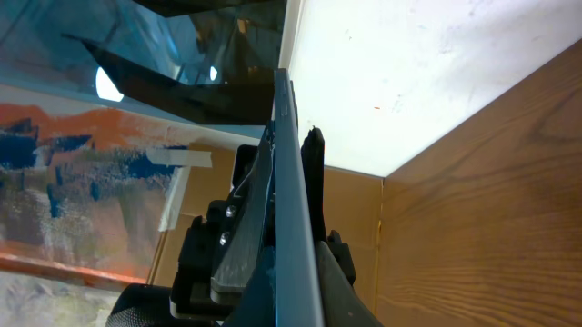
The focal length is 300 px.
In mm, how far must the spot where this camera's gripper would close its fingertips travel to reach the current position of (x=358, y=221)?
817

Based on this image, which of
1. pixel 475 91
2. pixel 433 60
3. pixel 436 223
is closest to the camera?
pixel 433 60

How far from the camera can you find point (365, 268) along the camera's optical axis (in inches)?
32.64

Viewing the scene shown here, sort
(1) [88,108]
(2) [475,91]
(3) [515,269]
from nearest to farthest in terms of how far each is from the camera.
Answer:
1. (3) [515,269]
2. (2) [475,91]
3. (1) [88,108]

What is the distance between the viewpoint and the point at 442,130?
62.2cm

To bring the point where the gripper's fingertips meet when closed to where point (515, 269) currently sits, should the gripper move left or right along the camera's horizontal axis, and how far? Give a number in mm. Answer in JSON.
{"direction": "right", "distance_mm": 305}

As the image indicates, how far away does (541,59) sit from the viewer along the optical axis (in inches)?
16.14

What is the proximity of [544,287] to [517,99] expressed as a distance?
0.887 ft

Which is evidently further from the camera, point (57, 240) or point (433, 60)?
point (57, 240)

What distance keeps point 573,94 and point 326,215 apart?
612 millimetres

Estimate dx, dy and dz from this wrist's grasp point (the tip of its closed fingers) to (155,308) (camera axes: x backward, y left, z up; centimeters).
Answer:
(-10.2, 8.9, -6.4)

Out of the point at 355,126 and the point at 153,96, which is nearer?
the point at 355,126

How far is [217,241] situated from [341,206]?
2.491 feet

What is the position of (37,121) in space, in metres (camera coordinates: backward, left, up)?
(-0.855, 0.734, 0.119)

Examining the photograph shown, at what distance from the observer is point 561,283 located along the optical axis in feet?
1.087

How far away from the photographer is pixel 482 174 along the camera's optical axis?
0.491m

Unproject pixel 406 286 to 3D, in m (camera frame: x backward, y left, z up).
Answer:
(-0.657, -0.264, -0.280)

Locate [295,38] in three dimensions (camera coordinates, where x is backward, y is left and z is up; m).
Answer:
(-0.482, -0.011, 0.202)

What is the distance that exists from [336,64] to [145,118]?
2.147ft

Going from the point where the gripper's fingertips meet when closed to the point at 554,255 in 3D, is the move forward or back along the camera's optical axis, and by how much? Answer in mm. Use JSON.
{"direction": "forward", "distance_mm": 250}

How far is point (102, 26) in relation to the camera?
68.1 centimetres

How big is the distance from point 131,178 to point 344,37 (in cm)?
69.4

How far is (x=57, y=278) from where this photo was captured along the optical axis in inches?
28.74

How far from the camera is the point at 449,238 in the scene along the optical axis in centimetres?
54.0

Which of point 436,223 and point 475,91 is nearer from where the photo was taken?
point 475,91

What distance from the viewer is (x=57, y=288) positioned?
72.3 centimetres

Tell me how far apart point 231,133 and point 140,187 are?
0.302 m
